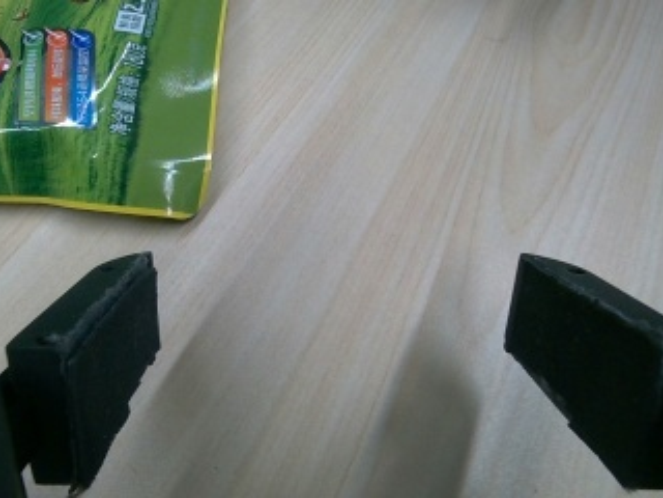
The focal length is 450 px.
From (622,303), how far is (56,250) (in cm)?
13.2

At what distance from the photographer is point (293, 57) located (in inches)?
6.48

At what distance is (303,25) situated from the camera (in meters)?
0.173

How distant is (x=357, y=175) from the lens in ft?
0.470

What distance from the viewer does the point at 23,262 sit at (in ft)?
0.386

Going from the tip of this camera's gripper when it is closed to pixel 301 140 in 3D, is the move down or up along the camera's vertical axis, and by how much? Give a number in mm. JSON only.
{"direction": "up", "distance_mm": 43}

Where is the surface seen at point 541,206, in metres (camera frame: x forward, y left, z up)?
(0.146, -0.065, 0.013)

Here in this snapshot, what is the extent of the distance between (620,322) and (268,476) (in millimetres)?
78

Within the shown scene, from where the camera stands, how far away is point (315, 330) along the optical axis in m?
0.119

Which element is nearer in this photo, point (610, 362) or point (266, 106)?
point (610, 362)

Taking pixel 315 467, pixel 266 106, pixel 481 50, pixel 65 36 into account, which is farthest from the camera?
pixel 481 50

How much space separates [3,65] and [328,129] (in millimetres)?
98

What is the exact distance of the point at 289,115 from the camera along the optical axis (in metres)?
0.152

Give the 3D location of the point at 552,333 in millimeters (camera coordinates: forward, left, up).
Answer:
(84, -40, -15)

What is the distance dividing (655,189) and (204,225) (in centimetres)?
14.5

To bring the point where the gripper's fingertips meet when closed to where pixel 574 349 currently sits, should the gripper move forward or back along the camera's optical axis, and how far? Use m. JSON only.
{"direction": "back", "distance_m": 0.035}

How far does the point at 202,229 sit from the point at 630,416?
4.15 inches

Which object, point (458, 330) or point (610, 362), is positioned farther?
point (458, 330)

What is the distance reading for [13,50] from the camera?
0.401ft

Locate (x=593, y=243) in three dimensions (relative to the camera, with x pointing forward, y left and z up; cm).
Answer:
(14.2, -7.8, 0.2)

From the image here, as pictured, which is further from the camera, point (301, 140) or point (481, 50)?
point (481, 50)

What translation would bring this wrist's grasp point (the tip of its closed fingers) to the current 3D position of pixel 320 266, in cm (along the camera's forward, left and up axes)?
(1.4, 0.4, 0.3)

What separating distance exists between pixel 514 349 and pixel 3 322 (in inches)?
4.87

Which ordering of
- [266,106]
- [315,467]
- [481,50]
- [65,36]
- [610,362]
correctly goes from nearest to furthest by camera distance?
1. [610,362]
2. [315,467]
3. [65,36]
4. [266,106]
5. [481,50]

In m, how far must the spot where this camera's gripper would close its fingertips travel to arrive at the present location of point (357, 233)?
0.024

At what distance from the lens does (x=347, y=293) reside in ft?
0.410

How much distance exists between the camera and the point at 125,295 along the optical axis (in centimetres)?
7.4
